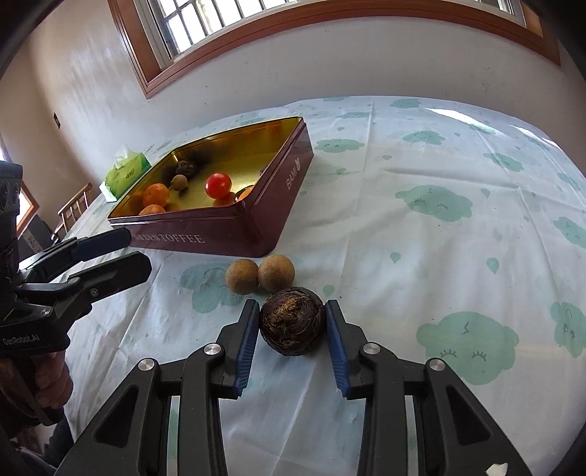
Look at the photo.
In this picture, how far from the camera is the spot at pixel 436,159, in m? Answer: 0.199
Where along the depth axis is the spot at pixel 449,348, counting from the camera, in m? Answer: 0.091
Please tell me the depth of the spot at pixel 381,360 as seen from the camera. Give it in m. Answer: 0.068
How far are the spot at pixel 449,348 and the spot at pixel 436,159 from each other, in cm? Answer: 20.1
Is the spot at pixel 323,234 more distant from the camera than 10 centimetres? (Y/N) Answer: Y
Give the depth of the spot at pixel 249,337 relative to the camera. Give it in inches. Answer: 3.5
